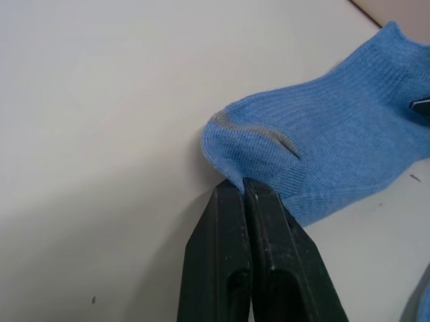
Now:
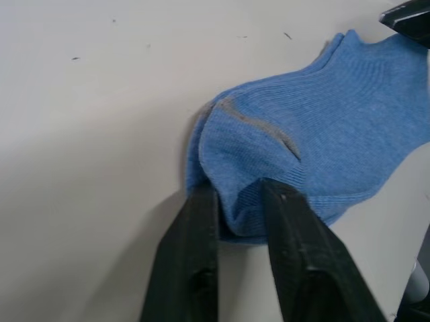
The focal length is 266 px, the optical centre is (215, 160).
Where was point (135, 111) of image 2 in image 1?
out of view
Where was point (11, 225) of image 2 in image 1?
out of view
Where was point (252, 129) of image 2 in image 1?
moved
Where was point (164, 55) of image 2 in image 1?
hidden
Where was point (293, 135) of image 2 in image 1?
moved
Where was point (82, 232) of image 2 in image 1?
out of view
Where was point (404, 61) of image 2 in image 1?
out of view
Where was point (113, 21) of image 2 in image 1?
hidden
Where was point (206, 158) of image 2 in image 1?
moved
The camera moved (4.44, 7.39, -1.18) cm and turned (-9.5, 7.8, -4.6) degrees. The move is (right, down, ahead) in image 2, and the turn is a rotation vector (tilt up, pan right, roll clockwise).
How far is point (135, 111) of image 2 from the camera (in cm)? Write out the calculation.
Match in image 1: out of view, so can't triangulate
Estimated depth ≈ 10.4 cm
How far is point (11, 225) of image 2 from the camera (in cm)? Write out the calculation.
Match in image 1: out of view, so can't triangulate
Estimated depth ≈ 7.3 cm
